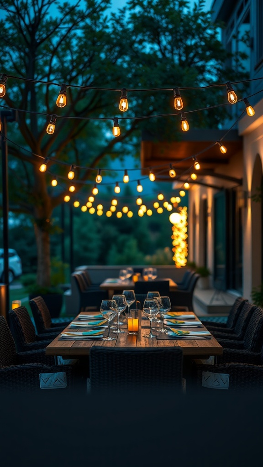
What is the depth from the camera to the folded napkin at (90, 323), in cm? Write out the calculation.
Edge pixels: (69, 325), (105, 323)
Actual size across the line of sight ≈ 30.0 cm
Size in pixels = √((105 - 69)² + (325 - 323)²) = 36 px
Focal length ≈ 500 px
Distance from the camera = focal length · actual size / size in pixels = 500 · 30.0 / 36 = 416.7 cm
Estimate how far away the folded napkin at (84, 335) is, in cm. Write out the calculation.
Edge pixels: (59, 336), (103, 334)
Actual size across the line of sight ≈ 32.2 cm
Size in pixels = √((103 - 59)² + (336 - 334)²) = 44 px
Distance from the camera = focal length · actual size / size in pixels = 500 · 32.2 / 44 = 365.9 cm
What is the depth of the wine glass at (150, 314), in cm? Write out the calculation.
Edge pixels: (150, 299), (150, 338)
Actual size across the line of sight ≈ 28.9 cm
Size in pixels = 338 - 299 = 39 px
Distance from the camera = focal length · actual size / size in pixels = 500 · 28.9 / 39 = 370.5 cm
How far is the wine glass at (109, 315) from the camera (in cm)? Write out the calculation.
Edge pixels: (108, 299), (108, 340)
Actual size across the line of sight ≈ 30.2 cm
Size in pixels = 340 - 299 = 41 px
Distance from the camera = focal length · actual size / size in pixels = 500 · 30.2 / 41 = 368.3 cm
